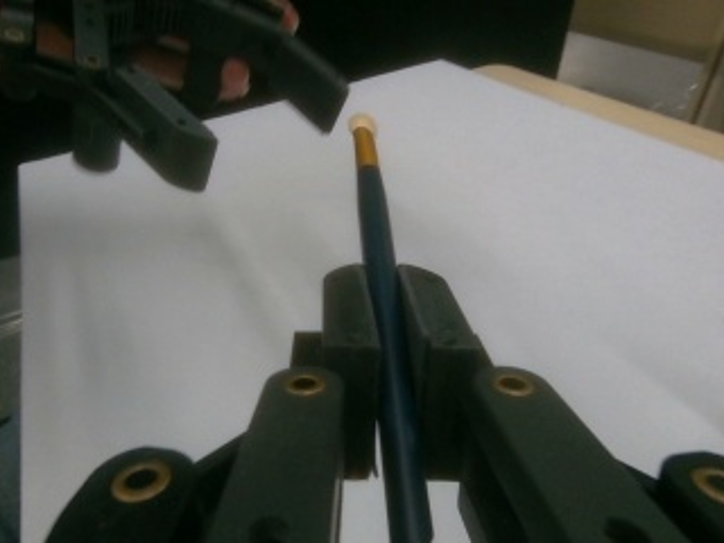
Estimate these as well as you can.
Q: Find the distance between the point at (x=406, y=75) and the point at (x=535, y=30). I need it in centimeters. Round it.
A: 83
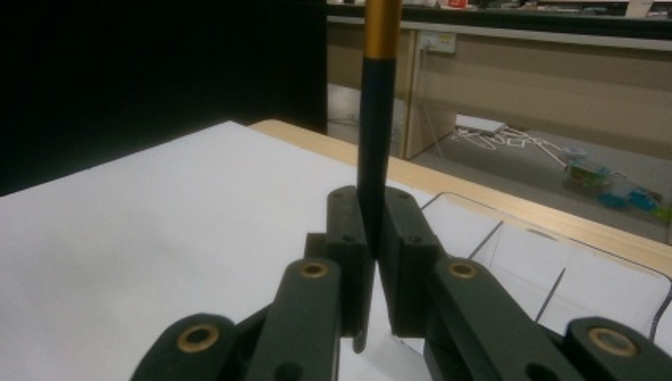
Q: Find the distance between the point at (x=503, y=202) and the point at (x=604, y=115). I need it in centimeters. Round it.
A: 112
